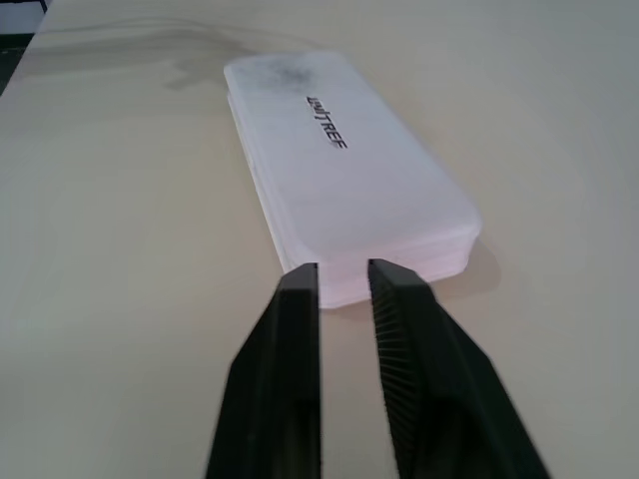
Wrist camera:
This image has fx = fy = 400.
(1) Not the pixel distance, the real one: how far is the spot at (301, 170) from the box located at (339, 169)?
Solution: 0.7 inches
